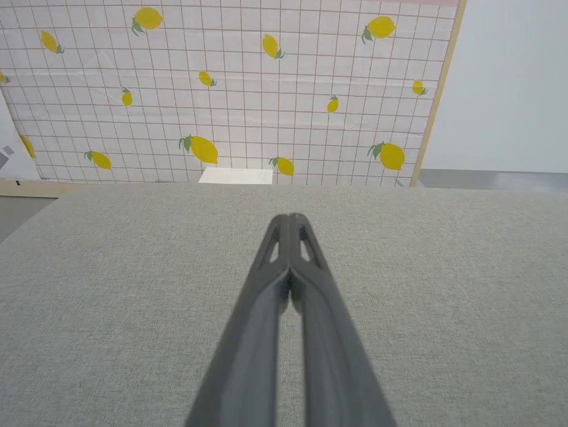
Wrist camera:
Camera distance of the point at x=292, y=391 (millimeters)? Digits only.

207

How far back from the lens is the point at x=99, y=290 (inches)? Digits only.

10.8

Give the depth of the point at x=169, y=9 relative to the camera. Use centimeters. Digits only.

71.3

